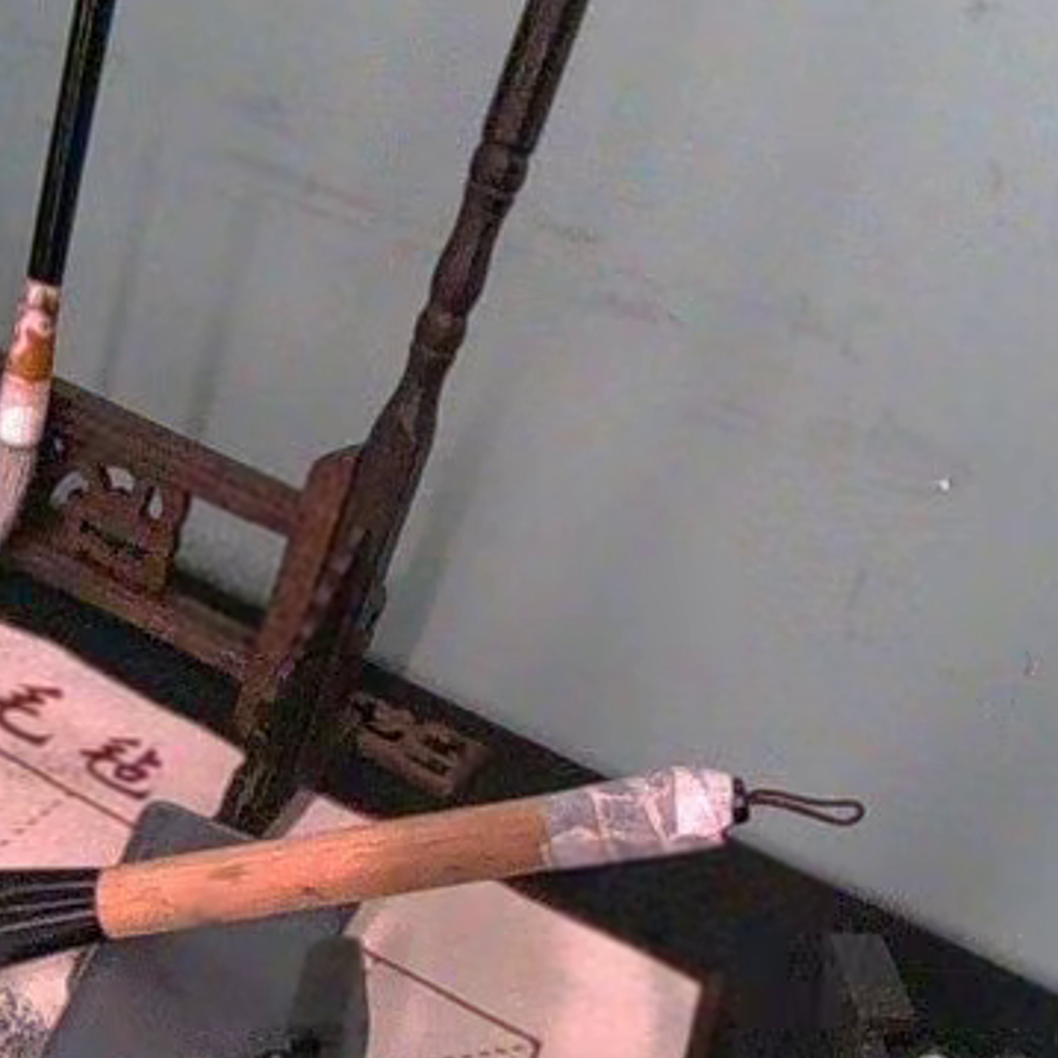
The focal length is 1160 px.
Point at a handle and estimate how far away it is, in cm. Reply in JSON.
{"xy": [664, 811], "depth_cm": 20.0}
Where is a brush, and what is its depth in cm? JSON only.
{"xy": [25, 396], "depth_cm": 30.3}
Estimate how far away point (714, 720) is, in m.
0.44
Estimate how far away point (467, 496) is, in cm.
43.4
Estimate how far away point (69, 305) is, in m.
0.45
